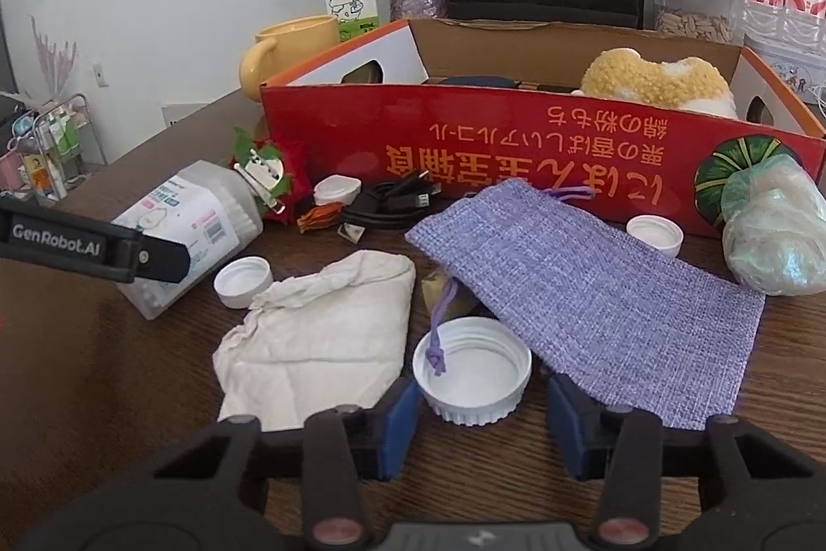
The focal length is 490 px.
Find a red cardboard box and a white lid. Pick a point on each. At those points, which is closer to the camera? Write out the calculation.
Red cardboard box: pixel (647, 159), depth ~ 22.7 cm
White lid: pixel (480, 387), depth ~ 16.2 cm
Comparison: 16.2 < 22.7
Answer: white lid
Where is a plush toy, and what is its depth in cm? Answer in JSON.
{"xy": [687, 85], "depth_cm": 26.5}
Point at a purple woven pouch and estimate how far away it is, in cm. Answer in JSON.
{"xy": [640, 327], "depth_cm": 18.9}
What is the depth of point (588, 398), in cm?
11.4
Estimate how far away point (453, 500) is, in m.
0.141
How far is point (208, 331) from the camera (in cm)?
20.0
